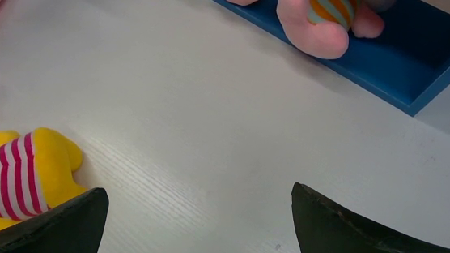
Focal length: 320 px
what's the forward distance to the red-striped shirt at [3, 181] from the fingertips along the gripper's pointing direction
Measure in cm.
8.0
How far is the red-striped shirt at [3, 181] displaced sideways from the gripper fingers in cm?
17.7 to the left
